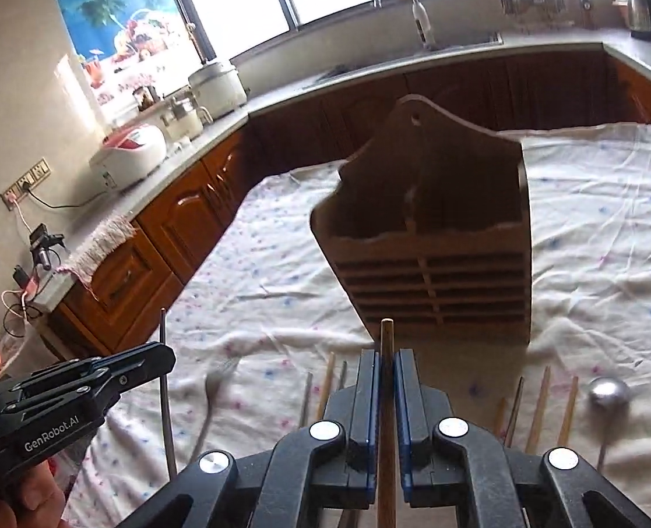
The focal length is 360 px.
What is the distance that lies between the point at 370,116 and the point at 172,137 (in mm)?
898

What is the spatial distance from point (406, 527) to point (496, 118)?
1.25m

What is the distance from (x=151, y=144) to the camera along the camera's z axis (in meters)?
1.26

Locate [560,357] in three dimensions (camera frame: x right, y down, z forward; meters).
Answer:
(0.176, 0.072, 0.222)

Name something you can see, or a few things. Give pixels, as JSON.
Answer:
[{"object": "wooden chopstick", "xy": [387, 391]}]

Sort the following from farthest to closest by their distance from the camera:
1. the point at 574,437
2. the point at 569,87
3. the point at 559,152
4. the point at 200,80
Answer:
the point at 200,80 → the point at 569,87 → the point at 559,152 → the point at 574,437

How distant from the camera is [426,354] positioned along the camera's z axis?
0.28 m

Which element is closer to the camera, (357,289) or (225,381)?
(357,289)

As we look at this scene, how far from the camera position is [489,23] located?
1226mm

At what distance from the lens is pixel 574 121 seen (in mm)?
938

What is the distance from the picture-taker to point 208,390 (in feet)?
1.12

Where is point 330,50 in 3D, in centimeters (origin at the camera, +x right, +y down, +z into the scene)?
(-1.4, -113.0, 166.6)

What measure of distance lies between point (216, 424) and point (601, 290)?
378mm

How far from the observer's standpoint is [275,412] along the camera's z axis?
0.30m

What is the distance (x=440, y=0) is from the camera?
4.126ft

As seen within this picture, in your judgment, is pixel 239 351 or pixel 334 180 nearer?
pixel 239 351

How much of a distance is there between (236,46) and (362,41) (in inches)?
37.22

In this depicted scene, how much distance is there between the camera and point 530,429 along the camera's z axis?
196mm
